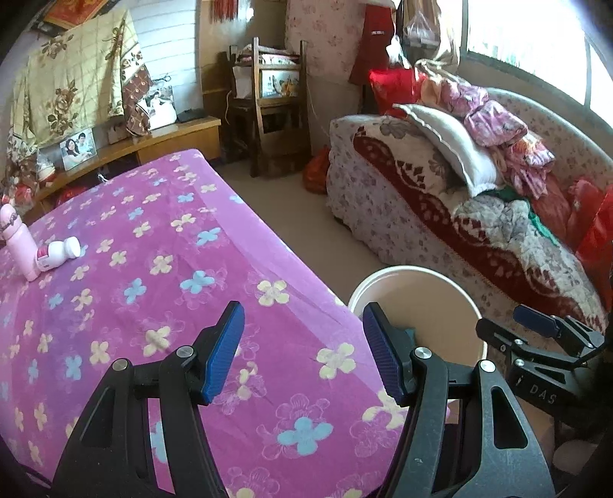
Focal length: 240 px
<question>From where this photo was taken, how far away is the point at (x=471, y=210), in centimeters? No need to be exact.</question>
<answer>53</answer>
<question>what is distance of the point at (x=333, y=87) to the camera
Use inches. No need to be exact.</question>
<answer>52</answer>
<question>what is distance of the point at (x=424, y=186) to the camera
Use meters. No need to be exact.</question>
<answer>0.61</answer>
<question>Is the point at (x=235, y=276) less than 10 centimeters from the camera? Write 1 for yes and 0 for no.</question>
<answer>0</answer>
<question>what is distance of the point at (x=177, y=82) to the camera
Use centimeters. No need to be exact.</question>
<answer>113</answer>
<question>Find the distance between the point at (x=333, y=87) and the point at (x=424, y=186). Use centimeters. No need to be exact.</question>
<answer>116</answer>
